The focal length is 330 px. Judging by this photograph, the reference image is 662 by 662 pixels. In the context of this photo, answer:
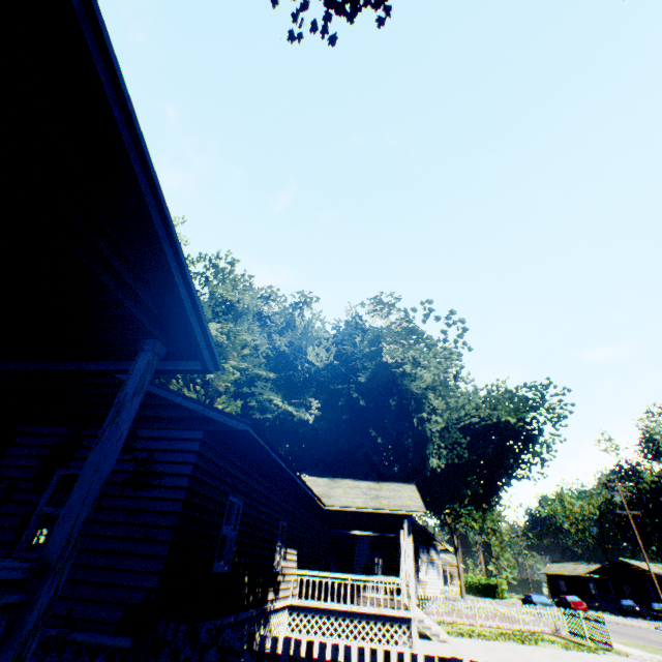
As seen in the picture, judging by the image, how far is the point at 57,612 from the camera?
5.68 meters

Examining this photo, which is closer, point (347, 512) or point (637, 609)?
point (347, 512)

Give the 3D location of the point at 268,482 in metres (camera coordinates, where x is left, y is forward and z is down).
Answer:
(2.13, 11.27, 5.16)

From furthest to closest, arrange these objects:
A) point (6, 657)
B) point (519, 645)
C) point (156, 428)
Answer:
point (519, 645), point (156, 428), point (6, 657)

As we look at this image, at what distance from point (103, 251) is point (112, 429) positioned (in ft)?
6.38

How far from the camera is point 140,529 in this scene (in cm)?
629

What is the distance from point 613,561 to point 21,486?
73813 mm

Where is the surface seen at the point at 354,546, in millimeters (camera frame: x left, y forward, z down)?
(-1787, 25422, 16564)

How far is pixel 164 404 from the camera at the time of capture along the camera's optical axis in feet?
25.6

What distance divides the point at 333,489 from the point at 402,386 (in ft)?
26.9

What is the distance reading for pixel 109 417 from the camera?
148 inches

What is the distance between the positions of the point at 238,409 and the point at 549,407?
2036cm

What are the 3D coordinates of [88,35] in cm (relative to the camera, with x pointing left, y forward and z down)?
(204, 279, -248)

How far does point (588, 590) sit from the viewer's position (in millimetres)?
56250

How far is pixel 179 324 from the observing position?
174 inches

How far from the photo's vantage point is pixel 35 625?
2.78 meters

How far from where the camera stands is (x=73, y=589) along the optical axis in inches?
231

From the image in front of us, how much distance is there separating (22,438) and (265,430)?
80.6 ft

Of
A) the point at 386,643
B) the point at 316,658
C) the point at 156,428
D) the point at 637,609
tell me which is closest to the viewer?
the point at 316,658

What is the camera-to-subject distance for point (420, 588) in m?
27.4

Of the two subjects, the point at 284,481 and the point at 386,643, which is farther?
the point at 386,643

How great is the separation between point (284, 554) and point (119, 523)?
28.2ft

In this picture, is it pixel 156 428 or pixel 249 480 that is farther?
pixel 249 480
